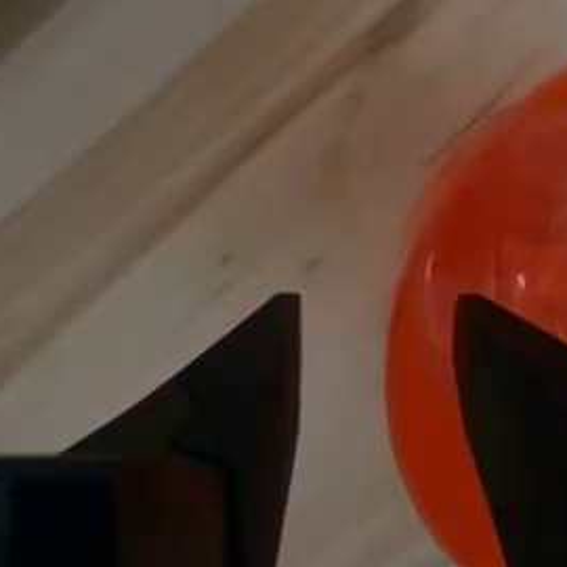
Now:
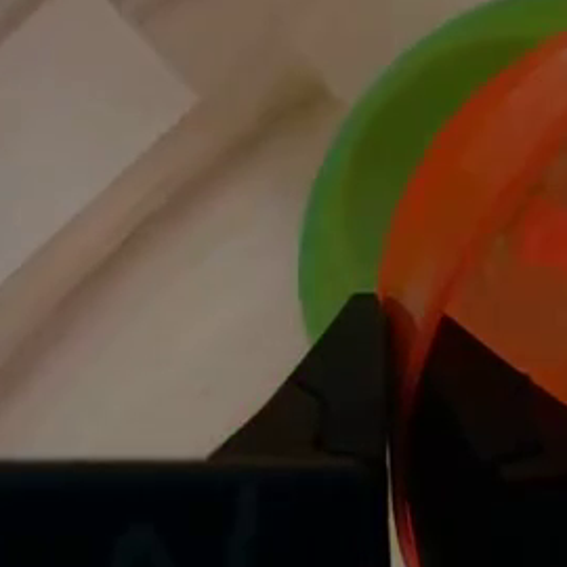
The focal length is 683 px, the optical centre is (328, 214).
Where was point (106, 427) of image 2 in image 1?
out of view
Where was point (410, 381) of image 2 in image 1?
on the gripper
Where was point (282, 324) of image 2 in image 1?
out of view
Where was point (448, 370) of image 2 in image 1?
on the gripper
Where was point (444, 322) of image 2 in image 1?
on the gripper
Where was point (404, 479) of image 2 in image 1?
on the gripper
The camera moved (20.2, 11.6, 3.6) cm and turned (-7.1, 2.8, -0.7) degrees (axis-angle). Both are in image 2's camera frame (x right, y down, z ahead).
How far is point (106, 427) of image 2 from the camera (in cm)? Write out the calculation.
Match in image 1: out of view, so can't triangulate
Depth by eye ≈ 20.1 cm
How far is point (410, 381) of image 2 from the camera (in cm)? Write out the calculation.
Match in image 1: it moves with the camera, so can't triangulate
Depth by eye ≈ 8.1 cm
